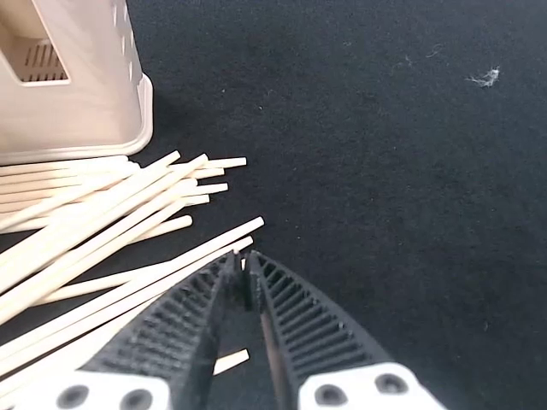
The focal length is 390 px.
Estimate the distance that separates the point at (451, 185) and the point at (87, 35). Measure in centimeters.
20.3 cm.
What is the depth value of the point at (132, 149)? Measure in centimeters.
22.8 cm.
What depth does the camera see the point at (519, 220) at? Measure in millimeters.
218 mm.
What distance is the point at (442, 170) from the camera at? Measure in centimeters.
23.2 cm.
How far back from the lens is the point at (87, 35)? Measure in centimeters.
16.5 cm.
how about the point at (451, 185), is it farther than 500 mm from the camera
No.
